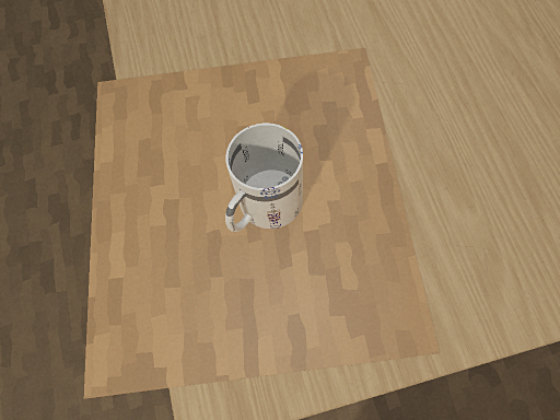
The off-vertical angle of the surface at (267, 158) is 1°.
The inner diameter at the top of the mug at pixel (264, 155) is 8 centimeters.
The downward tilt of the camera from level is 66°.
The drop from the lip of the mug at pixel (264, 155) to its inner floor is 11 centimeters.
